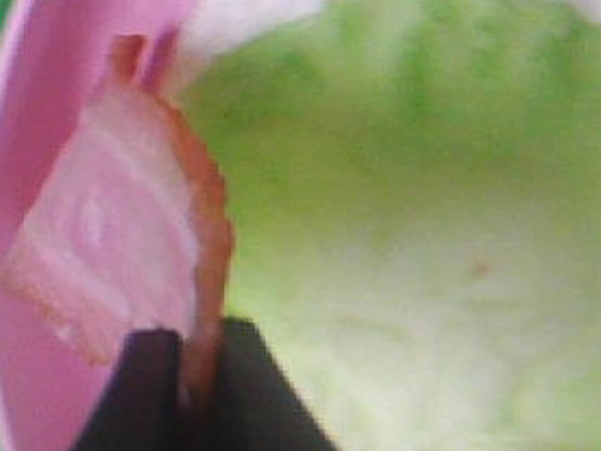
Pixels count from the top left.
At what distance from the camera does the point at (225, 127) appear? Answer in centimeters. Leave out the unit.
18.5
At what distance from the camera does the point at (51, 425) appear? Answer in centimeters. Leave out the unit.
21.8
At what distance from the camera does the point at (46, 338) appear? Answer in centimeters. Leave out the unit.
21.7
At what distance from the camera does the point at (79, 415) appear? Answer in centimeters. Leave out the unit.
22.1
